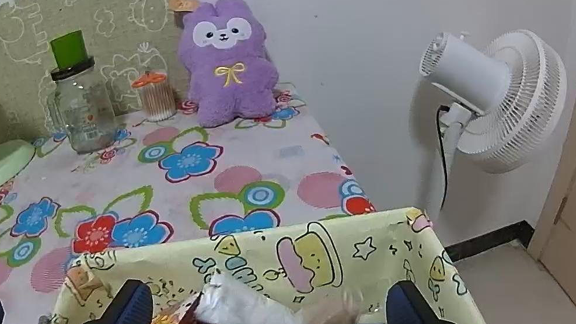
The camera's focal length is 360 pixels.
**Direction check: does moving the purple plush bunny @ (220, 47) to the green lid @ (68, 49) mean going left or right in the image?**
left

**In which direction, left or right, would the white fan @ (506, 89) need to slide to be horizontally centred in this wrist-camera image?**
left

**Is the purple plush bunny @ (220, 47) narrow enough to fit in the gripper, which opens to 55 mm?**
No

